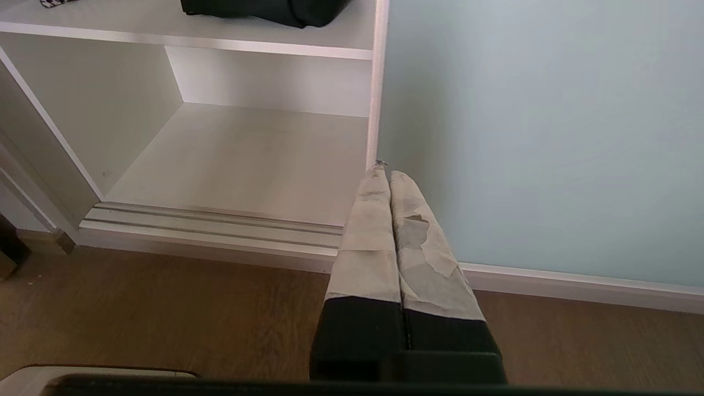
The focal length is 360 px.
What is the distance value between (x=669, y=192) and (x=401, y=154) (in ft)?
1.477

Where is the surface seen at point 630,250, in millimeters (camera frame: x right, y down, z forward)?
(554, 97, 703)

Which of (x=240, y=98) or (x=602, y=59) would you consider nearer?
(x=602, y=59)

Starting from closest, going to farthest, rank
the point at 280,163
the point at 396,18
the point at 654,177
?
the point at 396,18, the point at 654,177, the point at 280,163

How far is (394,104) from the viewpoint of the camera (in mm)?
524

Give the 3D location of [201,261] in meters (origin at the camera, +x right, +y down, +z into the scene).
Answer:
(-0.380, 0.150, 0.894)

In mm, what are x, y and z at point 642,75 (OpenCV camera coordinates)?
(371, -163, 451)

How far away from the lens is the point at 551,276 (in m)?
0.775

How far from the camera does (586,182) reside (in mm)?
587

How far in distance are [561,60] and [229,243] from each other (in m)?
0.742

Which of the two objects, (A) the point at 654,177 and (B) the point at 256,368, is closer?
(A) the point at 654,177

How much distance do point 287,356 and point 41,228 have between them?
2.191ft

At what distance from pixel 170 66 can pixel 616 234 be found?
128.0 centimetres

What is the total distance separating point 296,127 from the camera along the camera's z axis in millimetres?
1125

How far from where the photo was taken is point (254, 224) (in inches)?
34.86

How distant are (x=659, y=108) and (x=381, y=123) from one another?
382mm

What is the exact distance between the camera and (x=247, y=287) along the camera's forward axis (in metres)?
0.848

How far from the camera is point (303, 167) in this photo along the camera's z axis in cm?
101.4

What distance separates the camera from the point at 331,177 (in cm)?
99.0

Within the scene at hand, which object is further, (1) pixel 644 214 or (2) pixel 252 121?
(2) pixel 252 121

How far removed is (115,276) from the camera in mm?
856

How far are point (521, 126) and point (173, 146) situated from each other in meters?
0.953

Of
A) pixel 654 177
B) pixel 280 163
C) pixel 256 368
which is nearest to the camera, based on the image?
pixel 654 177
